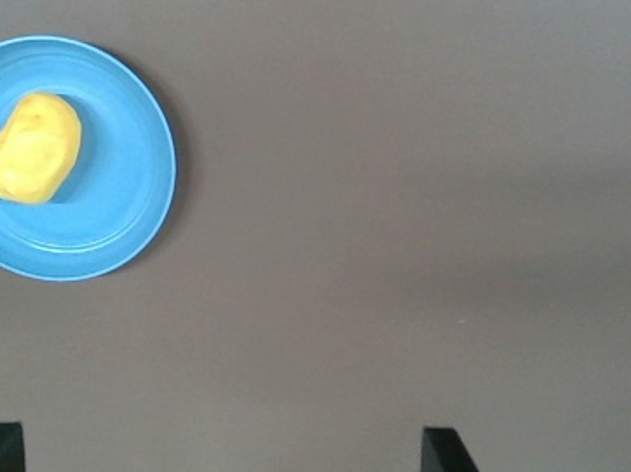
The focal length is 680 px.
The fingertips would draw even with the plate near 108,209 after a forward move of 40 centimeters.
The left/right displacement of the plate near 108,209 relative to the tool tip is 12 centimeters left.
